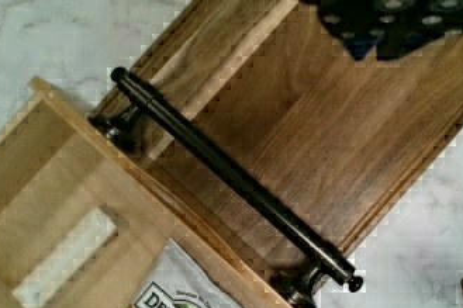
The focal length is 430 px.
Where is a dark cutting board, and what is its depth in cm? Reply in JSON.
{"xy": [335, 120], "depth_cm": 46.4}
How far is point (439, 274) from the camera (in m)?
0.46
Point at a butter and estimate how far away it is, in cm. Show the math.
Pixel: (65, 258)
Edge pixels: (21, 303), (107, 216)
Apparent size = √((107 − 21)² + (303 − 216)²) = 122 px
Actual size ≈ 11.7 cm
Distance = focal length × actual size / apparent size = 430 × 11.7 / 122 = 41.2 cm
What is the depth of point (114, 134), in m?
0.38
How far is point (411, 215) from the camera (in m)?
0.47
